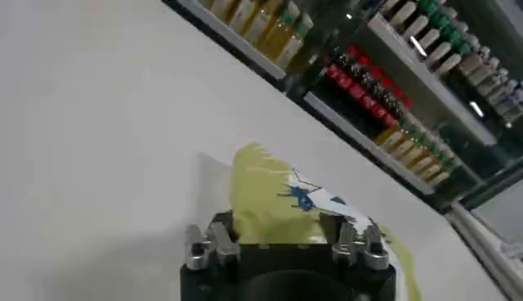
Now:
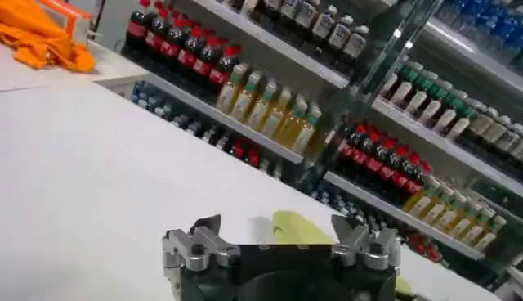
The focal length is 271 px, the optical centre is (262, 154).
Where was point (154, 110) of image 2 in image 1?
out of view
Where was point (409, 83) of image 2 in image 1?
[414, 4]
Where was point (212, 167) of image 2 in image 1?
[188, 42]
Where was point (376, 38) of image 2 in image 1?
out of view
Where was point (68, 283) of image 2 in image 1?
out of view
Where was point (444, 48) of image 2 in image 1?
out of view
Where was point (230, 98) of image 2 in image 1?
out of view
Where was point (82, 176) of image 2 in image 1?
out of view
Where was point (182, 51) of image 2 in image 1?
out of view
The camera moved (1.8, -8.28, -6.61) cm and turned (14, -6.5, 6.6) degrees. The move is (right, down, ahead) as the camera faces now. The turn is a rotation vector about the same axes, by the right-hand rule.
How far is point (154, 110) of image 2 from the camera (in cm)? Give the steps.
Same point in image 1: out of view, so can't triangulate
Depth ≈ 113.5 cm
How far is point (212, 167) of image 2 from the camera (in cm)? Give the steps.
Same point in image 1: (188, 42)
Lens distortion: small
Corrected for the turn = (188, 42) rotated by (-14, 6.5, -6.6) degrees = (216, 122)
Parallax in y = 122 − 167 = -45 px
Pixels from centre = 122 − 154 = -32 px
Depth = (focal length × move down − pixels from centre × move ahead) / parallax = (271 × (-8.28) − (-32) × (-6.61)) / (-45) = (-2243.88 − 211.52) / (-45) = -2455.4 / (-45) = 54.6 cm
